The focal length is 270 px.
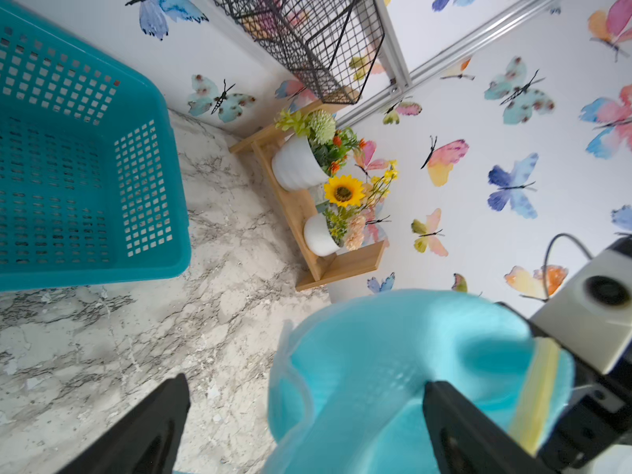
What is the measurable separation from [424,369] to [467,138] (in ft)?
2.455

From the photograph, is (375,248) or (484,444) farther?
(375,248)

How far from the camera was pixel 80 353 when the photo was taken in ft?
0.955

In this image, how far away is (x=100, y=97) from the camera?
0.341 metres

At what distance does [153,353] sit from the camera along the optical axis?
1.170 feet

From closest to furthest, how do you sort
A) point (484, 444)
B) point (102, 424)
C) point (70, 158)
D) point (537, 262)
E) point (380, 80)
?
point (484, 444)
point (102, 424)
point (70, 158)
point (537, 262)
point (380, 80)

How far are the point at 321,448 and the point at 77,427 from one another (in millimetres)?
343

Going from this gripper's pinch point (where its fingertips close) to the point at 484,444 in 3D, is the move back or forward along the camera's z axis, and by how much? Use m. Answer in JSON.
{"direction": "back", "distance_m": 0.029}

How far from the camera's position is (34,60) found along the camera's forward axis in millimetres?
280

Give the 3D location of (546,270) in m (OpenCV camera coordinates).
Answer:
(0.529, 0.073, 0.634)

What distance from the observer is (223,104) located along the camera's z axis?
1.876 ft

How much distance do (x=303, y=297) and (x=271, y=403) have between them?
1.984 ft

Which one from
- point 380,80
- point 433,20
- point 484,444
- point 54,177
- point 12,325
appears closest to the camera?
point 484,444

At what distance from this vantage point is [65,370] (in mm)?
277

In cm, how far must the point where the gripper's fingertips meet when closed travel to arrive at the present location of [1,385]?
33.6

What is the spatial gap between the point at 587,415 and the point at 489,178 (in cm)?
62.9

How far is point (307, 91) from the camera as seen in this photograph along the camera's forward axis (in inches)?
24.73

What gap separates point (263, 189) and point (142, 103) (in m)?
0.357

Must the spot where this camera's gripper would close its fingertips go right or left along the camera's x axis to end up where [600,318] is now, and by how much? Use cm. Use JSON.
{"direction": "right", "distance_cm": 17.2}

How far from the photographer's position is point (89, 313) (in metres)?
0.309

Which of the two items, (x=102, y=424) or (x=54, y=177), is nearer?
(x=102, y=424)

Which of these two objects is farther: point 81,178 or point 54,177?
point 81,178

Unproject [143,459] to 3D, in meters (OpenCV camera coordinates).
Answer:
(-0.053, 0.064, 0.078)

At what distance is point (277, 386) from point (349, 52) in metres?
0.642

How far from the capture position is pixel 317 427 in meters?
0.089

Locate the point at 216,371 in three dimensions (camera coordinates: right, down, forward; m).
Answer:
(-0.166, 0.209, 0.429)

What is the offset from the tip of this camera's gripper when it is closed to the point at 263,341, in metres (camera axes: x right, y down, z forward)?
(-0.105, 0.148, 0.442)
